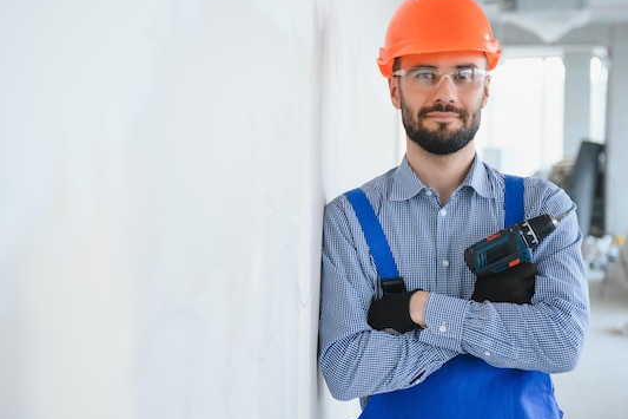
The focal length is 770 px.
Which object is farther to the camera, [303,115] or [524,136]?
[524,136]

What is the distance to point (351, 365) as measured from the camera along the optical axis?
1566mm

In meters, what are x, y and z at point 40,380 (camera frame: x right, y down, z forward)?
(-0.17, 0.10, 0.47)

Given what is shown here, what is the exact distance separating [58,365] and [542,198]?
139 cm

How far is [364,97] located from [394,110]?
2117 millimetres

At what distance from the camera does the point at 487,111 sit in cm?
1500

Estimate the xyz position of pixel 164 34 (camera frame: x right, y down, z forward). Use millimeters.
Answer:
(-132, -154, 682)

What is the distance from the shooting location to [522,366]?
1571 millimetres

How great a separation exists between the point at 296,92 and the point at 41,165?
91 cm

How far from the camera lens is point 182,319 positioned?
0.77 metres

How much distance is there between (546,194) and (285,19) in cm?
79

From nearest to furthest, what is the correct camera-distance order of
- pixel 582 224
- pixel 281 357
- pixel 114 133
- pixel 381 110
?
pixel 114 133, pixel 281 357, pixel 381 110, pixel 582 224

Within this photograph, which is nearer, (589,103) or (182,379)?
(182,379)

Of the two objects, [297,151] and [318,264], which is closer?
[297,151]

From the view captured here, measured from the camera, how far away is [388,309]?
5.29 ft

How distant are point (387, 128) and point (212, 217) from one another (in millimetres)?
3302

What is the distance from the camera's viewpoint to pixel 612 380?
529 centimetres

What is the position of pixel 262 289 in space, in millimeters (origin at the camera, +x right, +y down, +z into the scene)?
(-75, 116, 1126)

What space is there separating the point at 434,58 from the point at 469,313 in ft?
1.97

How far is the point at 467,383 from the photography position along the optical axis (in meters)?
1.61

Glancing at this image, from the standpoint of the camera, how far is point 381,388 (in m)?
1.57

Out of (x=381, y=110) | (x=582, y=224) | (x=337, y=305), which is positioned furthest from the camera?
(x=582, y=224)

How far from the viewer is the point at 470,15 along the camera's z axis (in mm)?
1801
